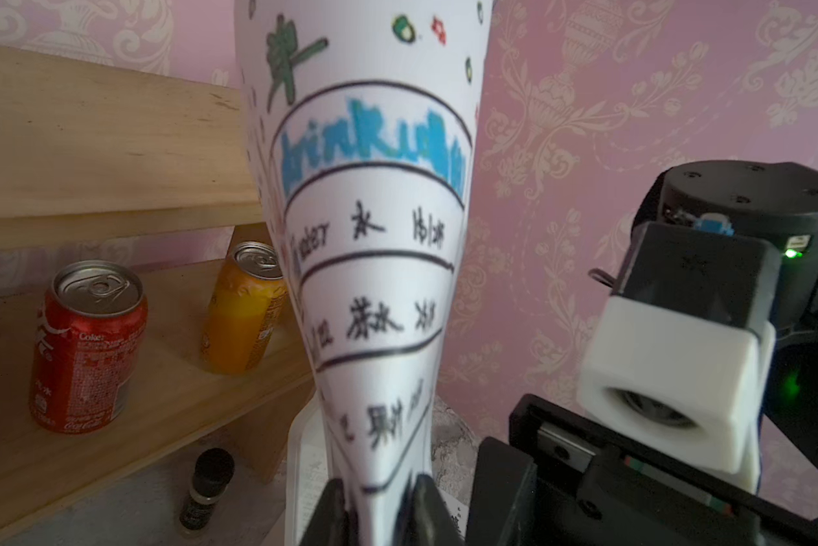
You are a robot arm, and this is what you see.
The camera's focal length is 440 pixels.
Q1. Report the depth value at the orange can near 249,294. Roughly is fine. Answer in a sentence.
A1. I'd estimate 0.39 m.

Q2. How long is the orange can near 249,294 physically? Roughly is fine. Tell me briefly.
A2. 0.12 m, roughly.

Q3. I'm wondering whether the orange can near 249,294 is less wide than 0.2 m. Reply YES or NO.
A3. YES

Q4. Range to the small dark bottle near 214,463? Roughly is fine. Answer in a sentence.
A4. The small dark bottle near 214,463 sits about 0.48 m away.

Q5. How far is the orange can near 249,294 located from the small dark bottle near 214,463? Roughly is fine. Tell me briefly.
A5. Roughly 0.21 m in a straight line.

